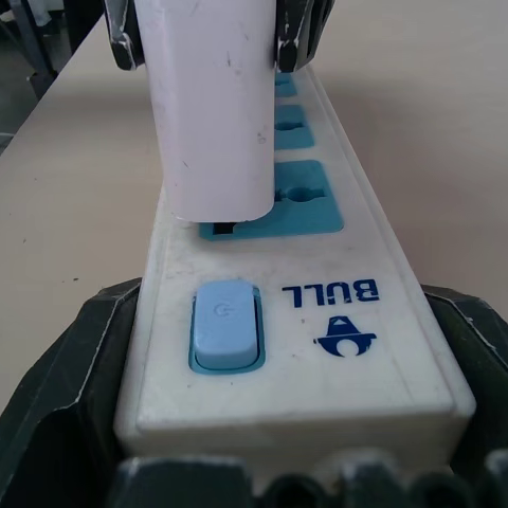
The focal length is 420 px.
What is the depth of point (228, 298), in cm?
7.6
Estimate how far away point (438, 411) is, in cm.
6.3
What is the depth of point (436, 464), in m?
0.069
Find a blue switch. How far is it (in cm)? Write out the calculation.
Pixel: (223, 323)
Edges: (227, 280), (227, 374)
Apparent span = 374 - 280 = 94 px
Physical span: about 1.7 cm
Depth = focal length * physical span / apparent span = 420 * 1.7 / 94 = 7.6 cm
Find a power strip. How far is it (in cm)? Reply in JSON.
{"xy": [273, 265], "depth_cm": 8.6}
